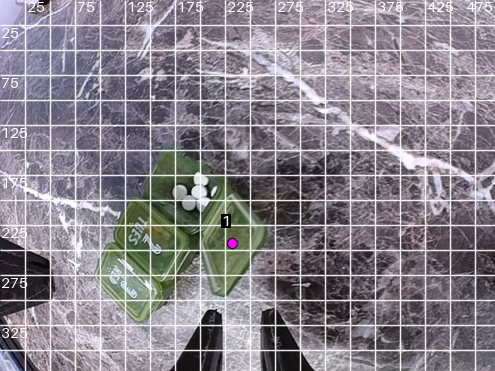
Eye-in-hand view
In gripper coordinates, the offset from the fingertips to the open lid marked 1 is 3 millimetres to the left, 30 millimetres up and 11 millimetres forward.
